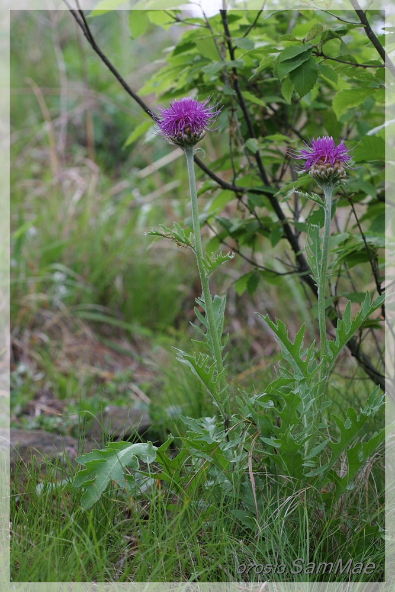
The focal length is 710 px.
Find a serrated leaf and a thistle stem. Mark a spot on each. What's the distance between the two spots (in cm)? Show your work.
Serrated leaf: pixel (347, 440), depth ≈ 81.5 cm
Thistle stem: pixel (205, 286), depth ≈ 81.1 cm
Gap across the image ≈ 24.1 cm
Depth gap = 81.5 - 81.1 = 0.4 cm
Distance = √(gap across the image² + depth gap²) = √(24.1² + 0.4²) = 24.1 cm
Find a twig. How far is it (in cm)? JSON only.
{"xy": [241, 189], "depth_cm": 102.4}
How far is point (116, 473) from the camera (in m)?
0.805
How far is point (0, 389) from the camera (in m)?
1.380
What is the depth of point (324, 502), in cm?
83.6
